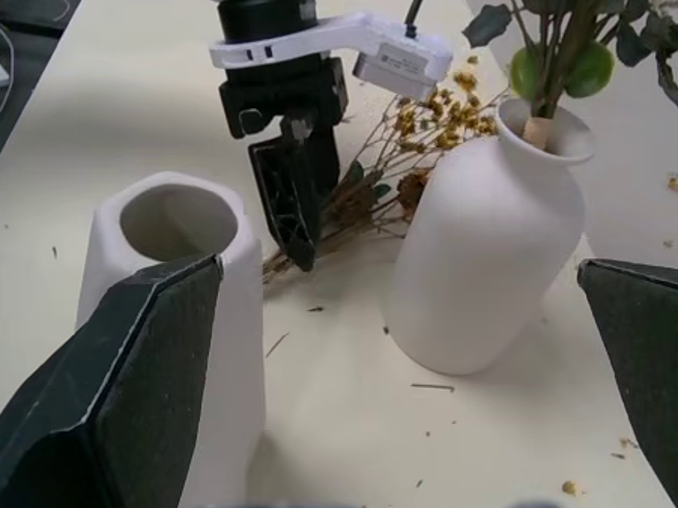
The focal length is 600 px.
<question>Tell me how far into the scene the point at (x=293, y=463) sits, measured from the camera.</question>
<answer>10.9 in</answer>
<question>The point at (x=435, y=47) and the point at (x=369, y=179): which is further from the camera?</question>
<answer>the point at (x=369, y=179)</answer>
<question>How much is the distance from the point at (x=369, y=179) to the point at (x=435, y=47)?</question>
<answer>4.5 in</answer>
<question>I'm trying to figure out if the point at (x=72, y=101) or the point at (x=394, y=475) is closer to the camera. Which?</question>
<answer>the point at (x=394, y=475)</answer>
<question>whether the point at (x=163, y=323) is farther from the viewer than the point at (x=388, y=370)</question>
<answer>no</answer>
<question>The point at (x=293, y=463) is how far from the point at (x=394, y=475)?</question>
<answer>1.9 in</answer>
